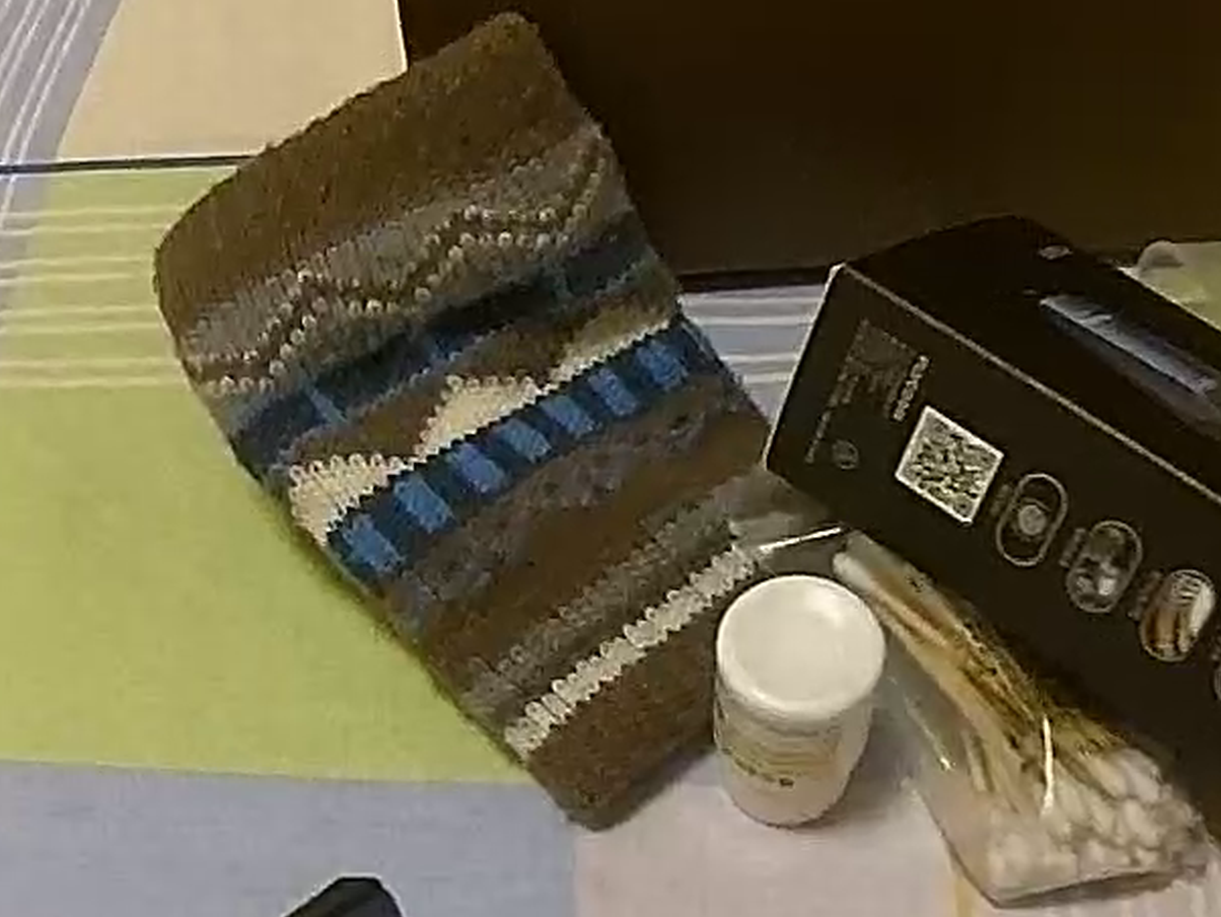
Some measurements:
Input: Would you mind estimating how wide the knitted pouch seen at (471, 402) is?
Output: It measures about 8.9 centimeters.
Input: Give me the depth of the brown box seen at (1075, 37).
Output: Maybe 30.3 centimeters.
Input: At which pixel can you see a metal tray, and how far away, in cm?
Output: I don't see the metal tray anywhere in the frame.
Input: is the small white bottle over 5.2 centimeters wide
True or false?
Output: False
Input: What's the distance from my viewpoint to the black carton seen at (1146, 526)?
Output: Roughly 25.4 centimeters from the viewpoint.
